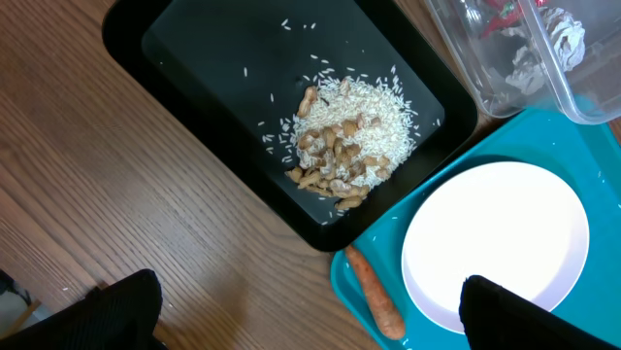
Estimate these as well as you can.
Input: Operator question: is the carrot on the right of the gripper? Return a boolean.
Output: True
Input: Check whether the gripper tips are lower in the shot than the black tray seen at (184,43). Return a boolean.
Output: True.
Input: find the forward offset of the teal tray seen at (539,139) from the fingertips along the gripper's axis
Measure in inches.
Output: Around 9 inches.
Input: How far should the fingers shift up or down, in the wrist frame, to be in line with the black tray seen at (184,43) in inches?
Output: 2 inches up.
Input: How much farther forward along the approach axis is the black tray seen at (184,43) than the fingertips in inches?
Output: Around 9 inches.
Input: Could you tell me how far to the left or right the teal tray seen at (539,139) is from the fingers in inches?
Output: 9 inches right.
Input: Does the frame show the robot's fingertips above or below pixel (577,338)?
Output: Above.
